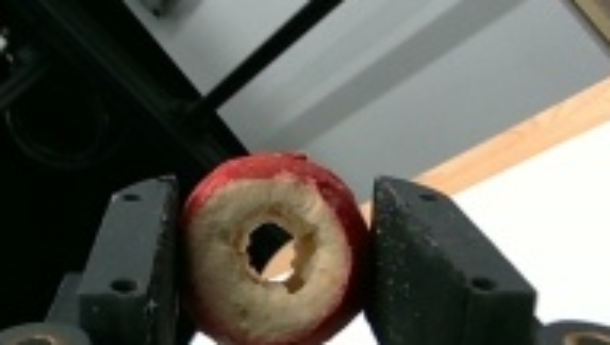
the point at column 1, row 295 camera distance:
1.26 meters
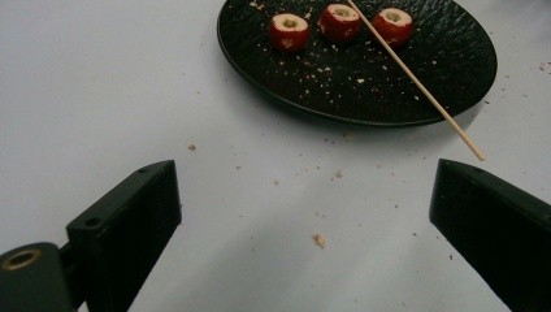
the point at column 372, row 202 camera distance:
0.16 meters
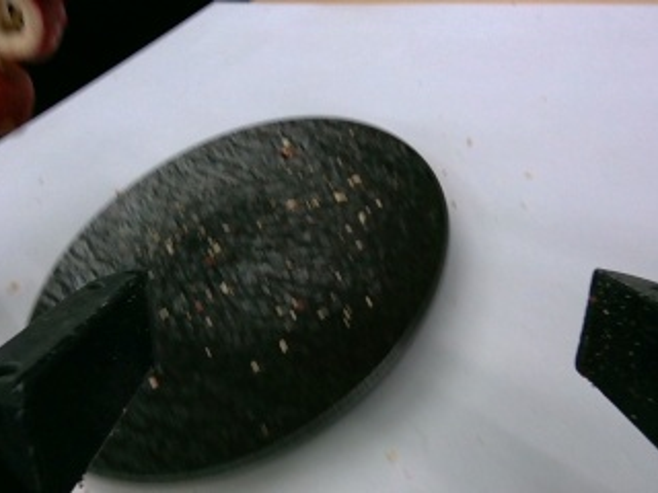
the point at column 278, row 302 camera distance:
0.20 meters
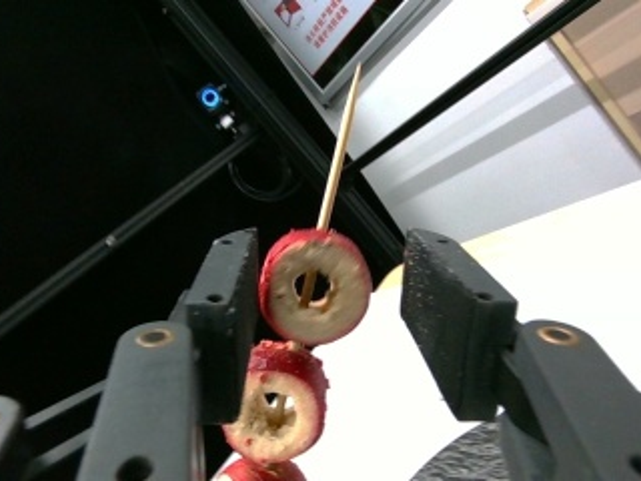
the point at column 427, row 201 camera distance:
1.73 meters
